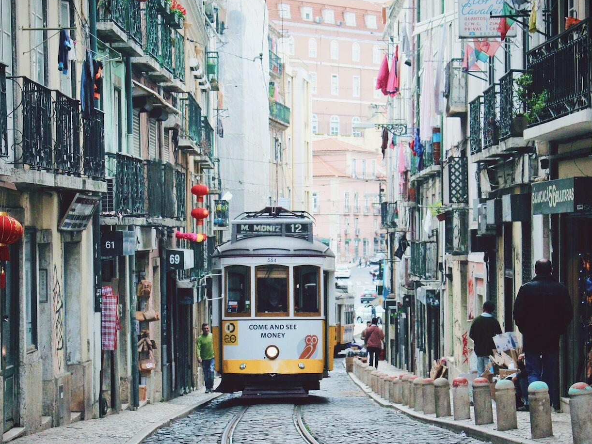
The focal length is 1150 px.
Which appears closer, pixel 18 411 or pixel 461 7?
pixel 18 411

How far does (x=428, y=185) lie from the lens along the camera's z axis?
1584 inches

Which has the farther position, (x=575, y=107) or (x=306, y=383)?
(x=306, y=383)

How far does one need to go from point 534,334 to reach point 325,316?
9.74 meters

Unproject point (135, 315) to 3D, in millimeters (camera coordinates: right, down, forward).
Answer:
(-3397, 1986, 24385)

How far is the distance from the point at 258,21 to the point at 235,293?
4480 cm

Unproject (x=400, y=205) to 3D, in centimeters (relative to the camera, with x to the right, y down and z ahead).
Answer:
(439, -68, 4820)

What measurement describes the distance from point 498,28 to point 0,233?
10.0m

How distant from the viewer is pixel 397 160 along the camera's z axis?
49864 mm

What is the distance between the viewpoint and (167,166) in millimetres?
26582

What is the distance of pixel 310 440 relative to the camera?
1488 centimetres

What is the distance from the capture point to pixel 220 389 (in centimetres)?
2395

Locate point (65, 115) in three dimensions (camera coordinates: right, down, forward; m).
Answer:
(-3.31, -1.54, 16.58)

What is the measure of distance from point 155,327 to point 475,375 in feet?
27.5

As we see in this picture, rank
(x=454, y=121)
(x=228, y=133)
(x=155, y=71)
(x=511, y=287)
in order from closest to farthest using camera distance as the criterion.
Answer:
1. (x=511, y=287)
2. (x=155, y=71)
3. (x=454, y=121)
4. (x=228, y=133)

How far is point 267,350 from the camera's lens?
75.6 feet

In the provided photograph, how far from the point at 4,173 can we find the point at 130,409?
11705 mm

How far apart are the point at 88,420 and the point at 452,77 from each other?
13205 millimetres

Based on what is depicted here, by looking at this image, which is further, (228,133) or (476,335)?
(228,133)

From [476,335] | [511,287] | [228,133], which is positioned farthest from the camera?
[228,133]

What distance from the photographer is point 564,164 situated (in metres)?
17.7

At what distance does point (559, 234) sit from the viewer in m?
17.6

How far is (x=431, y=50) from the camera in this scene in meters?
33.9
